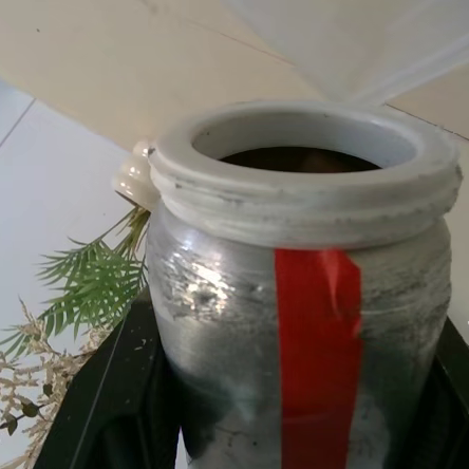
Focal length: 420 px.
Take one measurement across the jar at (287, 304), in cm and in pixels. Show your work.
Actual span ≈ 4.3 cm
Edge pixels: (154, 304), (448, 304)
Span in the image = 448 - 154 = 294 px
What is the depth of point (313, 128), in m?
0.07
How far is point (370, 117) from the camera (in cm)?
6.5
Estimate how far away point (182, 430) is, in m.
0.07
